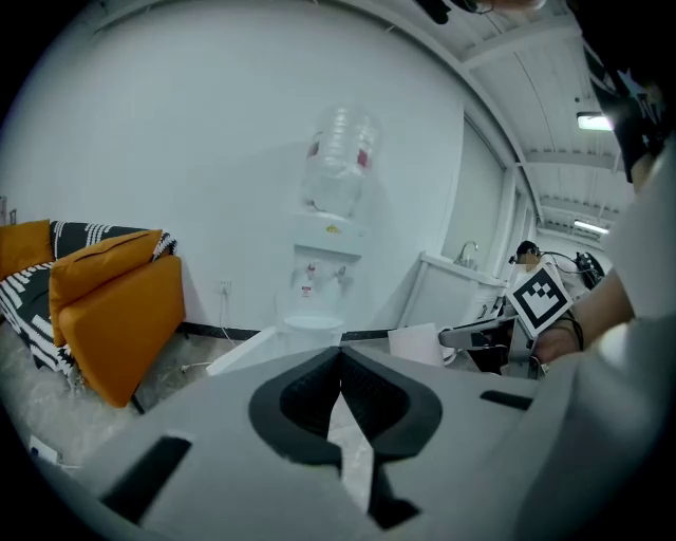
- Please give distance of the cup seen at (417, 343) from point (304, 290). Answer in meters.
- About 0.441 meters.
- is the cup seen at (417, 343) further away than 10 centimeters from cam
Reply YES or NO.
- YES.
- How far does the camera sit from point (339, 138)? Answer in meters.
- About 0.488 meters.
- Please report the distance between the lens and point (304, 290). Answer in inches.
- About 22.8 inches.
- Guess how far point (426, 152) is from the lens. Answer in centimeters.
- About 92.1 centimeters.
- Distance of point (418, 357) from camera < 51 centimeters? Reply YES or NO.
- YES.
